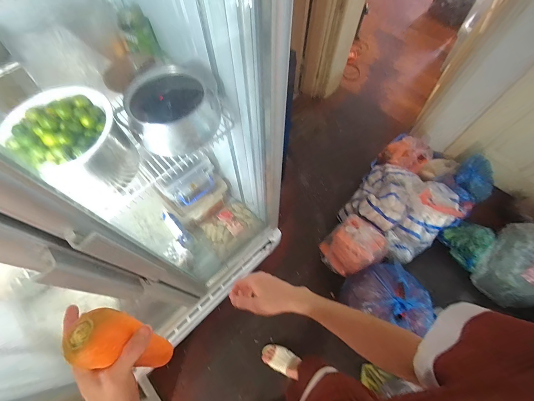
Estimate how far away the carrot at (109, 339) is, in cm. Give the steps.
Edge pixels: (62, 347), (171, 343)
Actual size: about 14.6 cm
Size in the image = sqrt((171 - 62)^2 + (347 - 343)^2) = 109 px
Focal length: about 250 px
Distance from the camera = focal length * actual size / size in the image = 250 * 14.6 / 109 = 33.5 cm
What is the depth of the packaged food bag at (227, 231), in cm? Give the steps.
Edge pixels: (211, 246), (250, 210)
Actual size: about 24.2 cm
Size in the image = sqrt((250 - 211)^2 + (246 - 210)^2) = 53 px
Distance from the camera = focal length * actual size / size in the image = 250 * 24.2 / 53 = 114.2 cm
